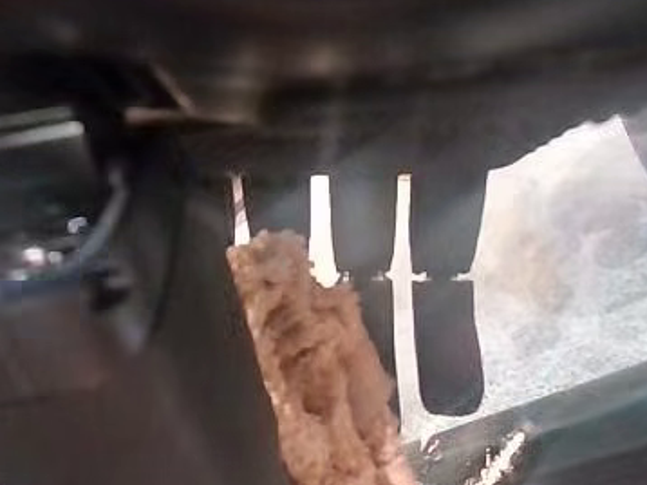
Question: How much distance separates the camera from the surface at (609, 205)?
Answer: Maybe 0.840 m.

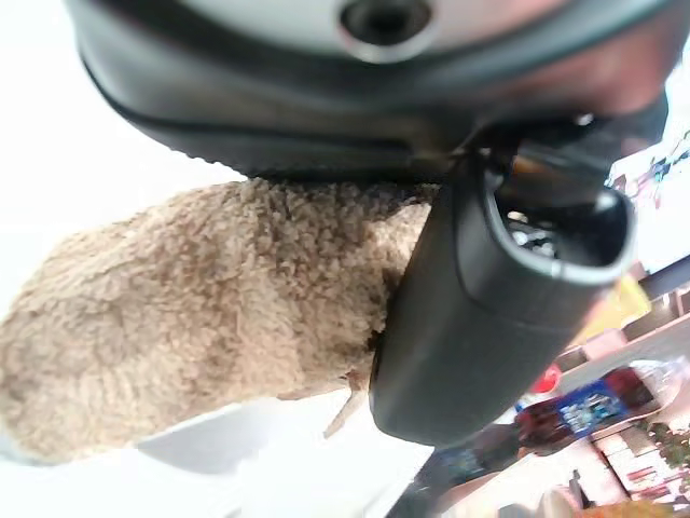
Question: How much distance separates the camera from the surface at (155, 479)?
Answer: Maybe 0.124 m.

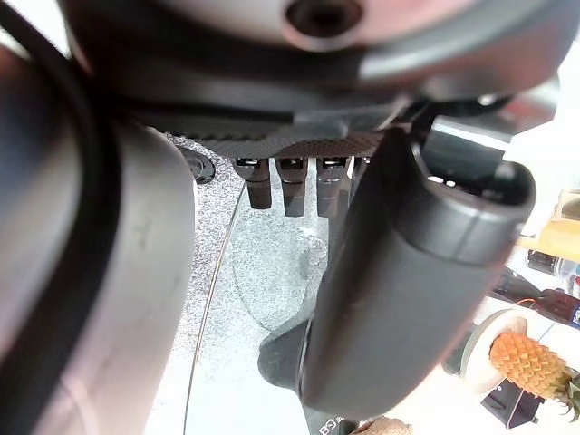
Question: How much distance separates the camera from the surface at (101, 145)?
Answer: Maybe 0.064 m.

